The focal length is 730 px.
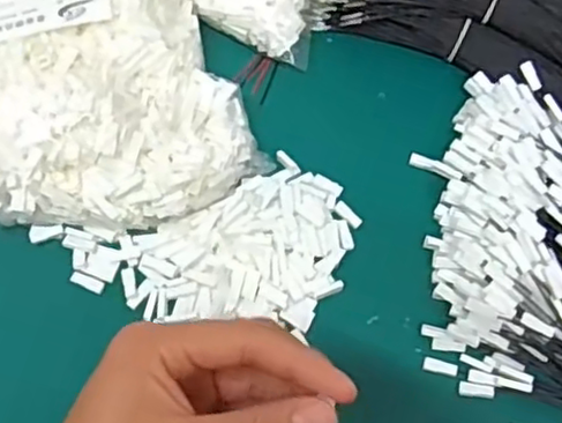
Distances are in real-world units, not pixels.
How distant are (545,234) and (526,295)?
0.04m

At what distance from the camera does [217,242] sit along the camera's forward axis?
1.431 feet

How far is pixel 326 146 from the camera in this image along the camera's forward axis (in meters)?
0.49

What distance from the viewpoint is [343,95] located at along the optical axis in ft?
1.66

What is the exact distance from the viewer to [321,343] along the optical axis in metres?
0.43

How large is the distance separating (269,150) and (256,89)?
0.158ft

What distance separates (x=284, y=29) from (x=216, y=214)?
0.457ft

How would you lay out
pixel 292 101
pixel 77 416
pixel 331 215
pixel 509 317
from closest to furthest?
pixel 77 416, pixel 509 317, pixel 331 215, pixel 292 101

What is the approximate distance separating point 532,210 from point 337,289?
12.5 centimetres

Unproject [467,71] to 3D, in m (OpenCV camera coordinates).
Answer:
(0.129, -0.096, 0.504)

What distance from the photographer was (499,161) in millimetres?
454

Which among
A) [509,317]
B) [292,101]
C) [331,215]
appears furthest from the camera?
[292,101]

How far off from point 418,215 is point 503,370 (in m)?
0.11

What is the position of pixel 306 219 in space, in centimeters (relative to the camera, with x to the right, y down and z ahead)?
(1.6, 0.5, 45.0)

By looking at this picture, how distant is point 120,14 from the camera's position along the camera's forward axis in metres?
0.45

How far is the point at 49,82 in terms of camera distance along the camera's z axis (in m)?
0.43

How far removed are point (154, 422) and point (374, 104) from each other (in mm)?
306

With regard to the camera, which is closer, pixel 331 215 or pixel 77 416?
pixel 77 416

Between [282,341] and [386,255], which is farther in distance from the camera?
[386,255]

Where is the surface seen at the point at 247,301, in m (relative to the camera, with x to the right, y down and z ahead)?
(-0.019, 0.053, 0.428)

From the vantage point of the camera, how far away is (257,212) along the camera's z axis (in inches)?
17.64

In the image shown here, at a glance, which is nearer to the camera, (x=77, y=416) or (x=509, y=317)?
(x=77, y=416)

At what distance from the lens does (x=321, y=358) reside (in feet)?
0.88
